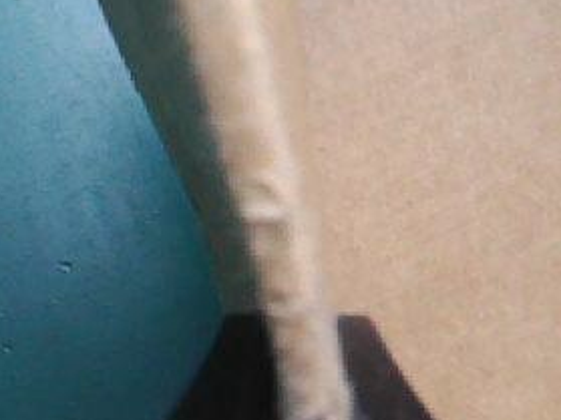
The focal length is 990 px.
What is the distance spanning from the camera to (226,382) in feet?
0.326

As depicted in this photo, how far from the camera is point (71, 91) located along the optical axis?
308 millimetres

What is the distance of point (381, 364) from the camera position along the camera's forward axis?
0.340ft

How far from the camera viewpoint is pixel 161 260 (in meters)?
0.308

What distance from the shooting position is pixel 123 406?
30.3 cm

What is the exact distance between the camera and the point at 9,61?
30.6cm

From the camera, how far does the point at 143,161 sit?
31.0cm

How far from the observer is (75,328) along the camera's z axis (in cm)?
30.3

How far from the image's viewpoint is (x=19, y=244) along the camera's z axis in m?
0.303
